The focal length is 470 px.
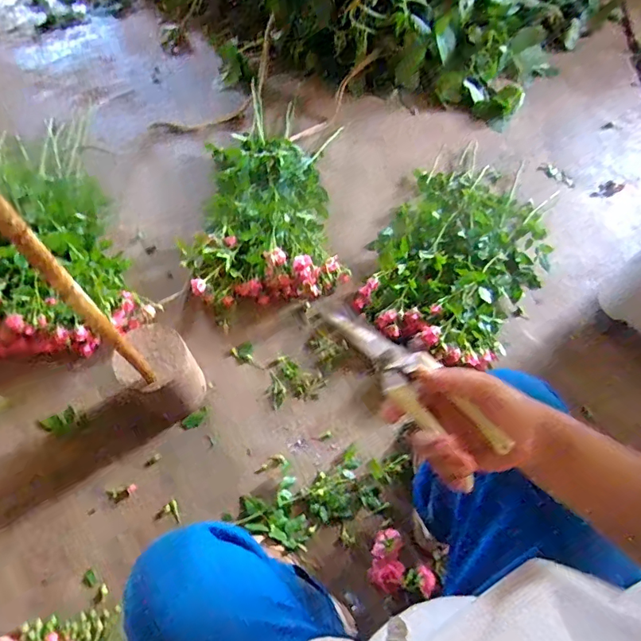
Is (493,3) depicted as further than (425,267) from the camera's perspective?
Yes

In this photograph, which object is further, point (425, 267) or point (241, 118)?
point (241, 118)

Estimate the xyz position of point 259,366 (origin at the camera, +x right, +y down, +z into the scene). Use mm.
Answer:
(-129, 97, 996)

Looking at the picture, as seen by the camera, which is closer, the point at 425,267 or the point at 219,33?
the point at 425,267

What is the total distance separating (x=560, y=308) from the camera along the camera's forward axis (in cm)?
103.6

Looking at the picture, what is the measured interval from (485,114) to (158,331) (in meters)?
1.15

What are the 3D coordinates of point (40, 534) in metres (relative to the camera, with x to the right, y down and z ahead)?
(-0.518, 0.394, 0.866)

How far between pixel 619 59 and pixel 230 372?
5.654 ft

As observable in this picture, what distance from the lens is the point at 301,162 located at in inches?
47.88

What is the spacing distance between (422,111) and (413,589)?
124.0 centimetres

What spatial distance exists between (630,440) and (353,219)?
0.81 m

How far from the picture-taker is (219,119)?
1349 millimetres

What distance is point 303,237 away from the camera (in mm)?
1065

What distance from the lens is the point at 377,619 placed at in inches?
31.15

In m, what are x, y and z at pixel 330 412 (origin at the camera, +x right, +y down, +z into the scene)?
(0.020, 0.186, 0.948)

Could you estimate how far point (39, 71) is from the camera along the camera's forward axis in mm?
1462

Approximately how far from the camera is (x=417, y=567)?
0.82 m

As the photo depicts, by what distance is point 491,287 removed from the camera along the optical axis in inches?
40.09

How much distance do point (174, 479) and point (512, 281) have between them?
2.713ft

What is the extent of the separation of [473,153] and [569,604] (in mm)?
1186

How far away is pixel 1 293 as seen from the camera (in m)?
0.92

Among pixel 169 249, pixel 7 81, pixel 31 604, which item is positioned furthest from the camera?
pixel 7 81

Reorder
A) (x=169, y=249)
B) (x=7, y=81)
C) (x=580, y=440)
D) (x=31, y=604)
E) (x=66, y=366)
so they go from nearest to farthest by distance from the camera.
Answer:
(x=580, y=440)
(x=31, y=604)
(x=66, y=366)
(x=169, y=249)
(x=7, y=81)
